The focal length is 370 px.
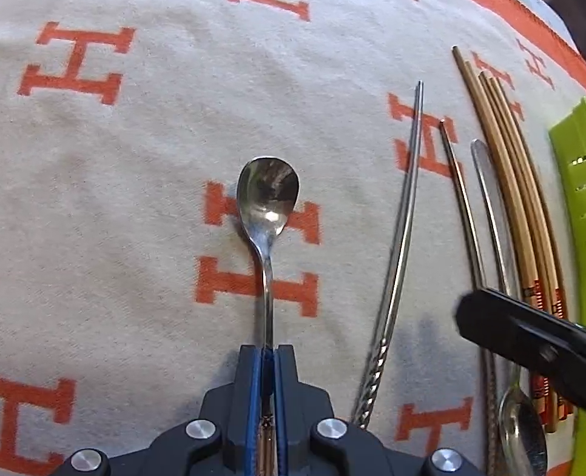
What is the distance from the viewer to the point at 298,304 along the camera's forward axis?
137mm

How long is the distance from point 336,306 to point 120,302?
0.080m

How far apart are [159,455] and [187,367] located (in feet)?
0.173

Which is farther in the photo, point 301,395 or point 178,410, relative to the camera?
point 178,410

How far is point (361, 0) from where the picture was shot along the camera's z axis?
0.197 m

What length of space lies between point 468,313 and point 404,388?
0.047 meters

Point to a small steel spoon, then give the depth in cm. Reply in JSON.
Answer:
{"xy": [269, 191], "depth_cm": 13.9}

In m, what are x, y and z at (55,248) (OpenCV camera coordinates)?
(-0.082, 0.003, 0.111)

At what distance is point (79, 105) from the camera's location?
0.408ft

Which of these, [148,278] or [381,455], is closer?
[381,455]

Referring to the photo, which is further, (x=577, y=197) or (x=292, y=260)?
(x=577, y=197)

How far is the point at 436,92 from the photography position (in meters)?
0.197

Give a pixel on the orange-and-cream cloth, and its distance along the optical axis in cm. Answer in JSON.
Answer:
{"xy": [94, 236], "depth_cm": 11.7}

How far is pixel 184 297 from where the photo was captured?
0.123 m

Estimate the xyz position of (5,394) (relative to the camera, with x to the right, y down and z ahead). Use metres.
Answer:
(-0.098, 0.053, 0.091)

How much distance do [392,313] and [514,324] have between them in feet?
0.183

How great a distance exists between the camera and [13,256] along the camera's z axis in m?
0.104

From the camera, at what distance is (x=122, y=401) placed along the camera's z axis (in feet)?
0.351

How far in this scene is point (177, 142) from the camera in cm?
13.5
